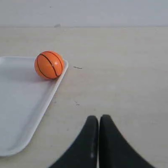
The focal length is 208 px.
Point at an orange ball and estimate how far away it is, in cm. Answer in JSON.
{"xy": [49, 65], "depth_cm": 41.2}
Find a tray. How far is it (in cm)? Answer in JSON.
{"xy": [4, 109], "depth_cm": 38.1}
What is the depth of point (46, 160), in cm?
29.5
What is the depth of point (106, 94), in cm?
40.2
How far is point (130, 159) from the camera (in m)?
0.074
